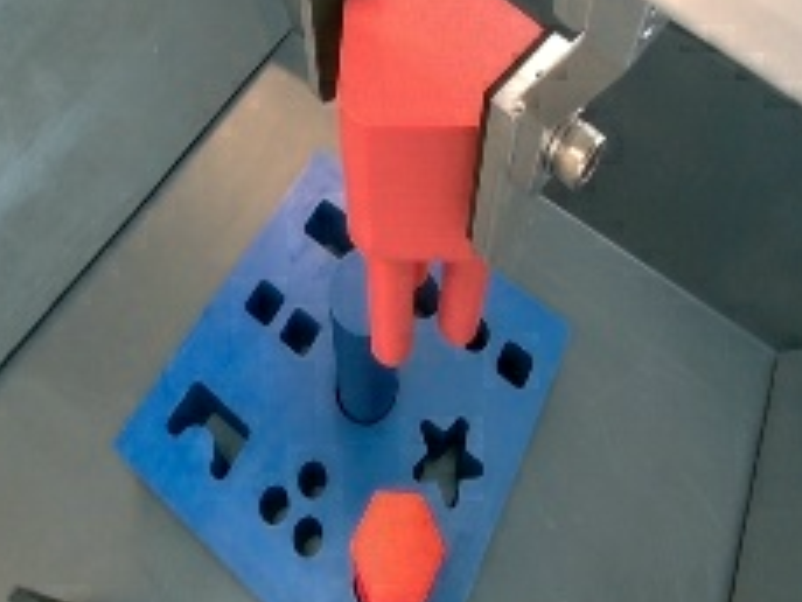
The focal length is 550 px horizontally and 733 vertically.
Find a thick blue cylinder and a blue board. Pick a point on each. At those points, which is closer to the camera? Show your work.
Thick blue cylinder: pixel (365, 390), depth ≈ 33.1 cm
Blue board: pixel (246, 435), depth ≈ 38.7 cm
Compare the depths: 33.1 < 38.7
Closer: thick blue cylinder
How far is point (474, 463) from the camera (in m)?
0.363
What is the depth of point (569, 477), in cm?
40.3
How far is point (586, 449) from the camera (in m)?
0.412
